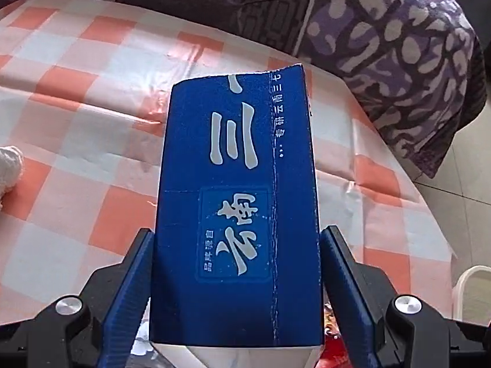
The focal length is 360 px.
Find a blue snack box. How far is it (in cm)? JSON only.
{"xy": [238, 252], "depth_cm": 10.2}
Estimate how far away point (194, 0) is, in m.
0.442
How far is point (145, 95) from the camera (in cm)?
33.8
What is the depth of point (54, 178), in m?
0.275
